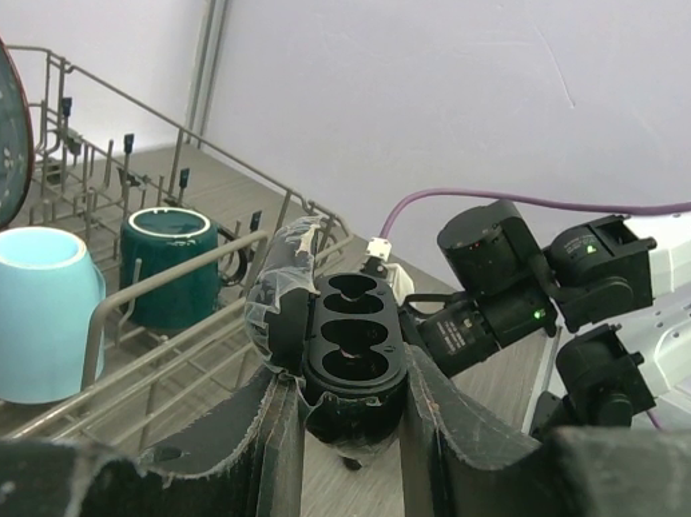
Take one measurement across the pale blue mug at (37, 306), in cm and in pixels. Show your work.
Physical size ≈ 12.1 cm
Opposite edges: (27, 402), (47, 227)
Size in the image = √((47 - 27)² + (402 - 227)²) = 176 px
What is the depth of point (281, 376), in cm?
11.3
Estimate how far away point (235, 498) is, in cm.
6.3
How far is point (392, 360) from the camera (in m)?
0.12
